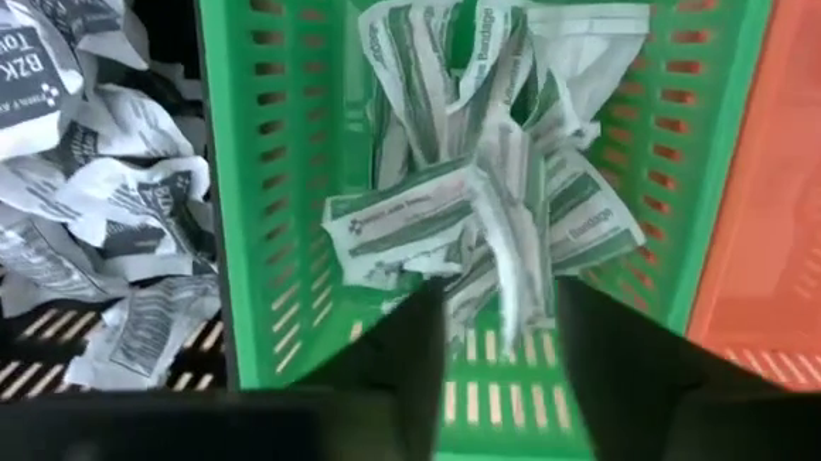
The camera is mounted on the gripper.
[request] From the jaws, how far left or right is the green bin @ <256, 164>?
[reply] left: 6 cm
[request] What's the vertical misalignment between the gripper heading and the green bin @ <256, 164>, seen in the wrist cam?
[reply] up: 3 cm
[request] I need the approach-axis distance from the fingertips to the slim pale green-grey wrapper @ <498, 236>.
[reply] 1 cm
